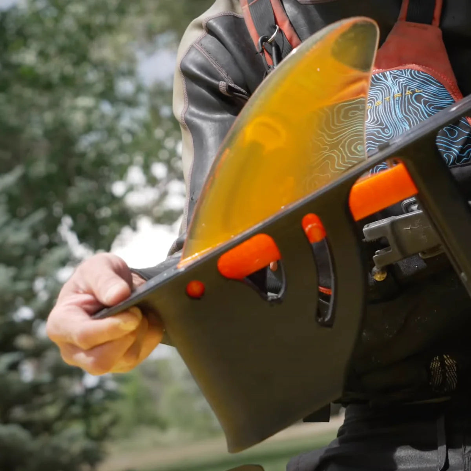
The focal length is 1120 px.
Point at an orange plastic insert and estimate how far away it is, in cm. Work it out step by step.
Position in the image: (289, 136)
Endpoints: (183, 264), (376, 25)
Size in the image = √((376 − 183)² + (264 − 25)²) = 307 px
Physical size ≈ 25.6 cm
Depth = focal length × physical size ÷ size in the image = 1120 × 25.6 ÷ 307 = 93.4 cm
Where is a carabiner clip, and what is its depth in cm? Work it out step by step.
Position in the image: (274, 49)
Endpoints: (271, 71), (275, 25)
Size in the image = √((275 − 271)² + (71 − 25)²) = 46 px
Physical size ≈ 5.4 cm
Depth = focal length × physical size ÷ size in the image = 1120 × 5.4 ÷ 46 = 131.5 cm
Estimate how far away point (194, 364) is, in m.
0.968
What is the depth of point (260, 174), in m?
0.937
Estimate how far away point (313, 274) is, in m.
0.944
